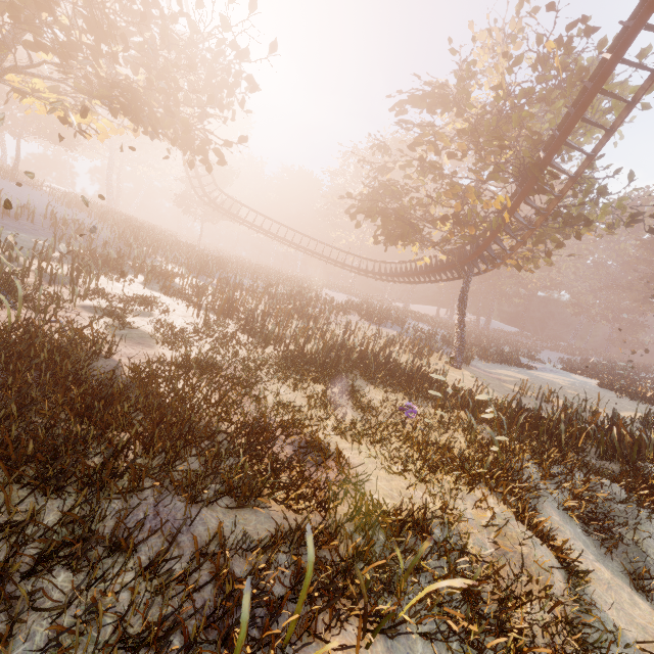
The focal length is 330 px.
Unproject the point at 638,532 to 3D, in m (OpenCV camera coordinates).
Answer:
(6.80, 4.50, 7.15)

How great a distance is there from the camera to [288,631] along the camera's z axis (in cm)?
304

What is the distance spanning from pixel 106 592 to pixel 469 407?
1281 centimetres

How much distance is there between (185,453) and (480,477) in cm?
597

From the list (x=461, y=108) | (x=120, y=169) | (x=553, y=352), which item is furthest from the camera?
(x=553, y=352)

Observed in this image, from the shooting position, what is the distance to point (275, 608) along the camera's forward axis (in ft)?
11.0

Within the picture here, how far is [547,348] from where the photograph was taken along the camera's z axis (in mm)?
67812

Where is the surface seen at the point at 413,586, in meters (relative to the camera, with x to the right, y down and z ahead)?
(1.09, 3.27, 4.13)

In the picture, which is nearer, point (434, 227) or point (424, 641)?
point (424, 641)

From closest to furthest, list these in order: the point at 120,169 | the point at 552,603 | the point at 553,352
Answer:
the point at 552,603, the point at 120,169, the point at 553,352

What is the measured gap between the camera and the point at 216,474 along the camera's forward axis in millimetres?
4879

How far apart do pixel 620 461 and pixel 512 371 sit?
63.7 feet

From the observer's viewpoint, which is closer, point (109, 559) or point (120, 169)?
point (109, 559)

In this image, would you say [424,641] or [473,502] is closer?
[424,641]

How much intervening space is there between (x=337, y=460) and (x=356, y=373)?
282 inches

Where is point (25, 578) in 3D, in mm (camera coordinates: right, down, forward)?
(-2646, 2207, 2865)

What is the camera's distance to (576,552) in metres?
6.52

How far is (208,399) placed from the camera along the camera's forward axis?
23.9ft

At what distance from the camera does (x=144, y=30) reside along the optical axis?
9633mm

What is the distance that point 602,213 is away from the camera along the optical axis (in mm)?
18047

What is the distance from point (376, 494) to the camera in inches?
237

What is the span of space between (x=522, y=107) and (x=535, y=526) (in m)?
20.8

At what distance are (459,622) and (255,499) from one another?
3.03m
